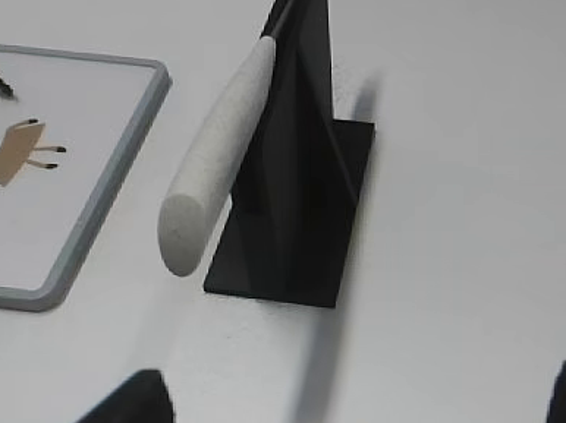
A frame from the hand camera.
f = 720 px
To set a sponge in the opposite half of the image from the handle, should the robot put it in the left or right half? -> Right
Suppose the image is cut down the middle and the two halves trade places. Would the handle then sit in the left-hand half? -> No
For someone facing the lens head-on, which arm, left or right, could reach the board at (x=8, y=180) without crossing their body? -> Right
